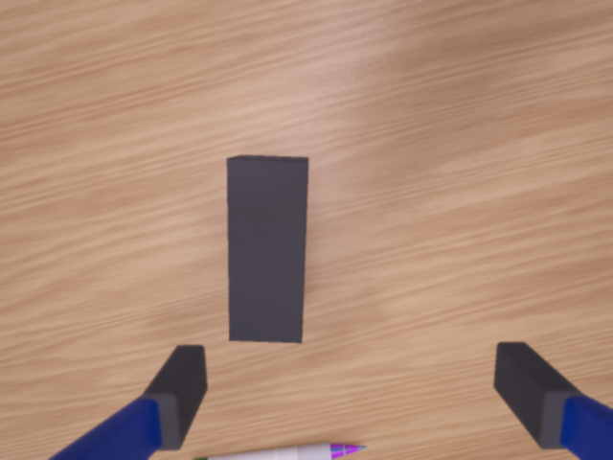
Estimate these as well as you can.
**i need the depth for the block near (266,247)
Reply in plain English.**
From the lens, the block near (266,247) is about 0.205 m away.

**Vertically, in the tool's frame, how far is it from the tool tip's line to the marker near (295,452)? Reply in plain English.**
Relative to where the jaws point in the wrist view, the marker near (295,452) is 0.152 m down.

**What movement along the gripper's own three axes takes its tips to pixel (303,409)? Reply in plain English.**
To land the fingertips on pixel (303,409), translate the gripper 0.019 m left, 0.122 m down and 0.143 m forward.

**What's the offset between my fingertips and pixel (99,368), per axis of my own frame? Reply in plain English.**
Using the gripper's own axes, the move from the fingertips to pixel (99,368) is 0.167 m left, 0.087 m down and 0.139 m forward.

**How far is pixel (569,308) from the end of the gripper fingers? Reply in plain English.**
From the fingertips, the distance to pixel (569,308) comes to 0.223 m.

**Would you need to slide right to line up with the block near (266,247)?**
no

